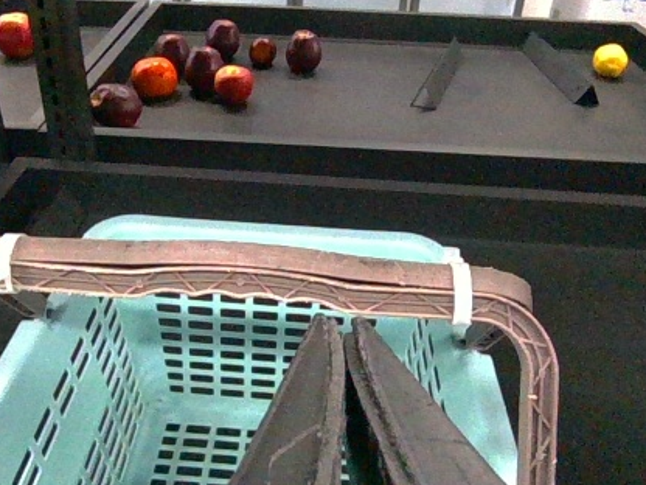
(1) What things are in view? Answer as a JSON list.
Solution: ["basket", "basket handle", "red and dark purple fruit", "orange fruit", "yellow fruit", "black shelf", "black dividers", "upright post", "gripper fingers"]
(2) which one is more distant the spot at pixel (194,373) or the spot at pixel (534,422)
Format: JSON
Solution: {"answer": "spot at pixel (194,373)"}
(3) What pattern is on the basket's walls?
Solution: Rows of rectangular slots
(4) Is it the case that the spot at pixel (215,126) lies farther from the camera than the brown handle @ (238,265)? Format: JSON
Solution: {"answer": true}
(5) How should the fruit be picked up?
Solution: Grip each piece gently around its sides so it doesn't bruise or roll away.
